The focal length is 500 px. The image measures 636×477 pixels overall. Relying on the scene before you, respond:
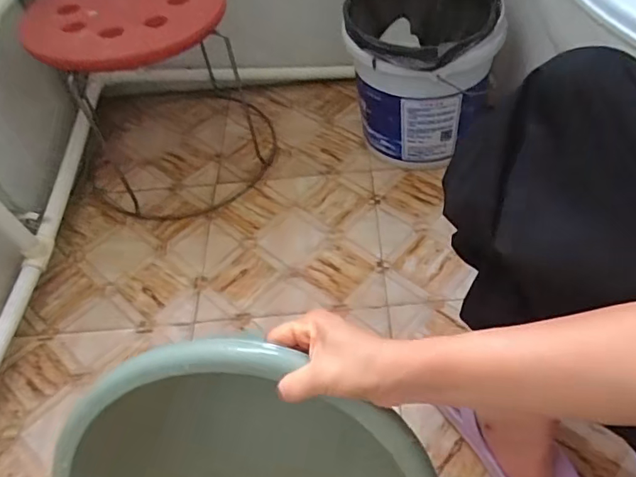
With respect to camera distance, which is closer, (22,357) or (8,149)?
(22,357)

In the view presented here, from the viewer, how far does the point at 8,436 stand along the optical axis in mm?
700

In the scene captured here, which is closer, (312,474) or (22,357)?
(312,474)

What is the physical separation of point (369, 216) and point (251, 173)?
0.25 metres

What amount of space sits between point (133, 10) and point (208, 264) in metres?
0.40

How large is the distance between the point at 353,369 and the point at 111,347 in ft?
1.72

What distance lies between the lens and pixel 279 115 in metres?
1.07

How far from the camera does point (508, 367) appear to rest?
0.35 m

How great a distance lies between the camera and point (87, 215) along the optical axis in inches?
36.73

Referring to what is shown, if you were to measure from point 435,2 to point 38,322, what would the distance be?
830 millimetres

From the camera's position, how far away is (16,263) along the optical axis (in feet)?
2.74

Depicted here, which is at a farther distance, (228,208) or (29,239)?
(228,208)

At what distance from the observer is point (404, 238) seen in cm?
83.7

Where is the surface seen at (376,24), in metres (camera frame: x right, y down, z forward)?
(0.110, -0.398, 0.924)

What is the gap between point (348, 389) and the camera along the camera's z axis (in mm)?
364

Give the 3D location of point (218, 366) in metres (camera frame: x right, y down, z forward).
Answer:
(-0.076, 0.099, 0.399)

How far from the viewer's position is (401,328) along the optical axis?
741 mm

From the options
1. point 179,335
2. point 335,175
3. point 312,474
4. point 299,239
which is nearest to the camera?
point 312,474

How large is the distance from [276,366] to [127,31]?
58.1 centimetres

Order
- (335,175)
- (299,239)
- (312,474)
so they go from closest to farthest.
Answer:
(312,474) < (299,239) < (335,175)

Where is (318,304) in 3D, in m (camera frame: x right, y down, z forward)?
(0.002, 0.102, 0.781)

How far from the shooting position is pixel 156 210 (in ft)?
3.04

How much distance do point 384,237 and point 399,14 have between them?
1.341 ft
